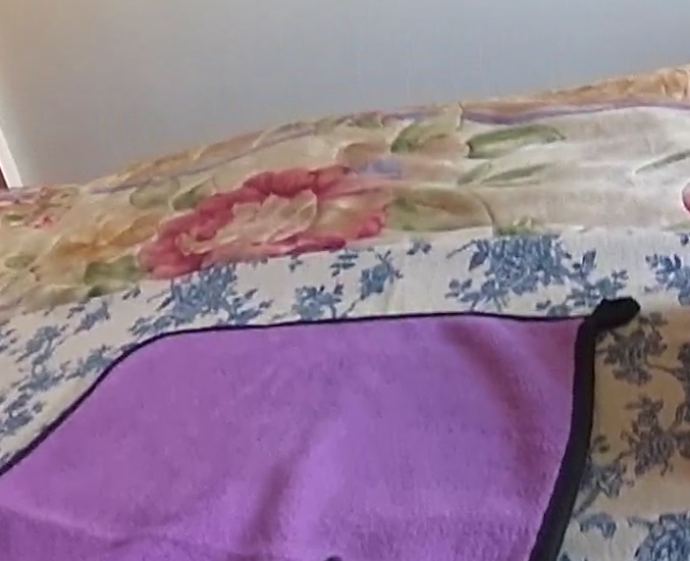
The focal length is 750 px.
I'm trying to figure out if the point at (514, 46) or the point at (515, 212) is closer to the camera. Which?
point at (515, 212)
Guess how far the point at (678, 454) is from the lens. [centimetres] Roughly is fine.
27
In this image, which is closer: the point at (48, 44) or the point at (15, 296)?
point at (15, 296)
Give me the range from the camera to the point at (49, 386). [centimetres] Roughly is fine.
47
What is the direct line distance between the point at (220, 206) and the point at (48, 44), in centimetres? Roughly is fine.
134
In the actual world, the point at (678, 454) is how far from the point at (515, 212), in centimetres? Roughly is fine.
35
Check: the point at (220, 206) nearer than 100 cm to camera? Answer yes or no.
Yes.
